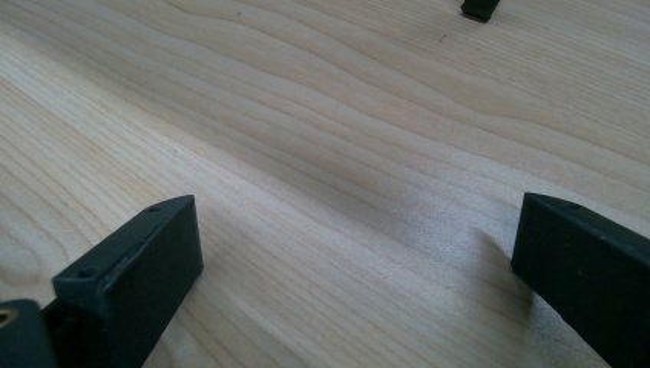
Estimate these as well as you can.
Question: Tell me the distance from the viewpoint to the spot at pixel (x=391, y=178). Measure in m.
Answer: About 0.122 meters.

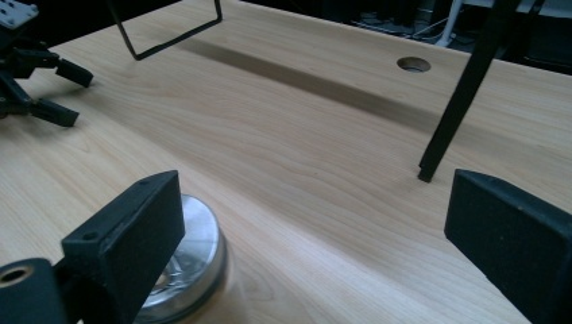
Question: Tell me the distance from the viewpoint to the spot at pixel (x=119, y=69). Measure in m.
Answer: About 0.465 meters.

